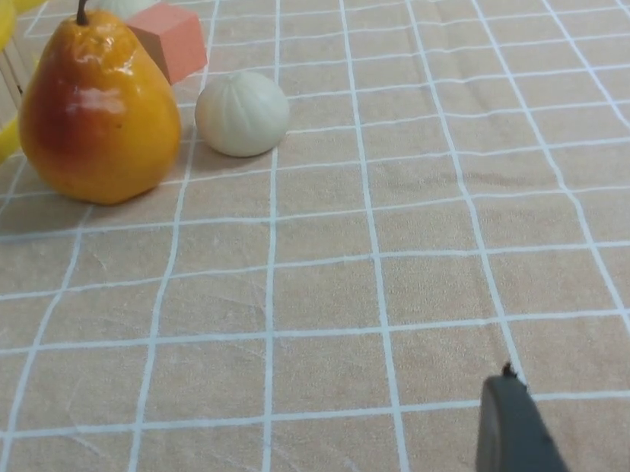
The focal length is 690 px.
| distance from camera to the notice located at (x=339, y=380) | Not in view |
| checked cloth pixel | (x=417, y=203) |
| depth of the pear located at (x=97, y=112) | 0.309 meters |
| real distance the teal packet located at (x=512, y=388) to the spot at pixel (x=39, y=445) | Not in view |
